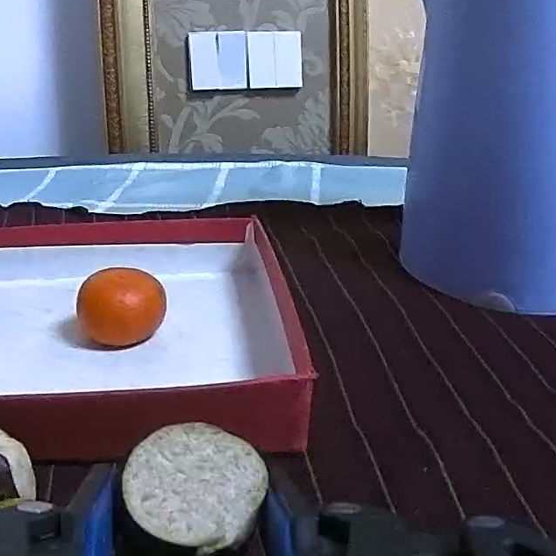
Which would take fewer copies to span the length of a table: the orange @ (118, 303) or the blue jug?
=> The blue jug.
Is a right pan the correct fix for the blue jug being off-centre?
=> Yes.
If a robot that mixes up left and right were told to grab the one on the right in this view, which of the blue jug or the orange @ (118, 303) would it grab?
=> The orange.
